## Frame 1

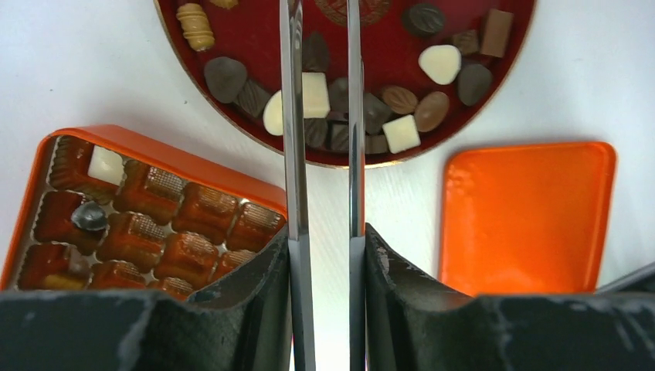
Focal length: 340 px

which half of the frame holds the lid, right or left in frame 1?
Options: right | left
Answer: right
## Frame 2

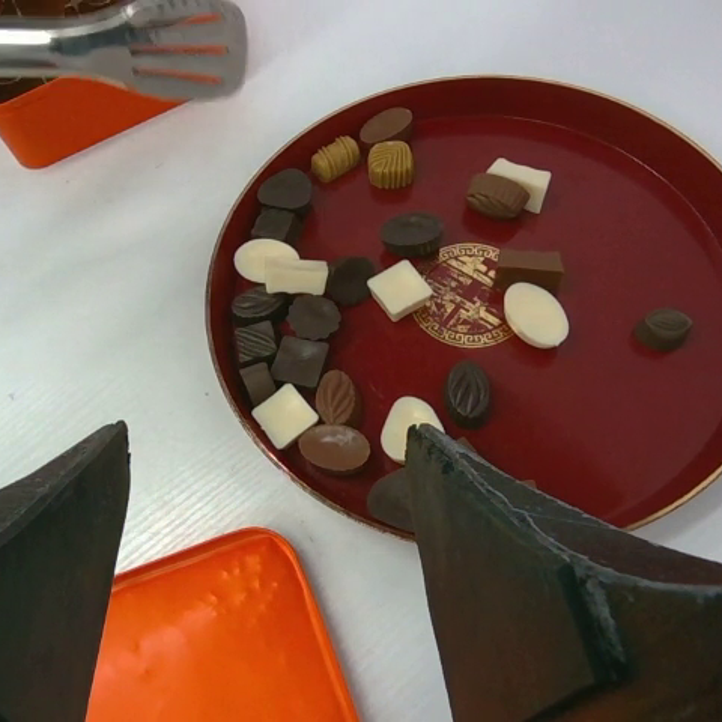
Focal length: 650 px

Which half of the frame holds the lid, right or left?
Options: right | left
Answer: left
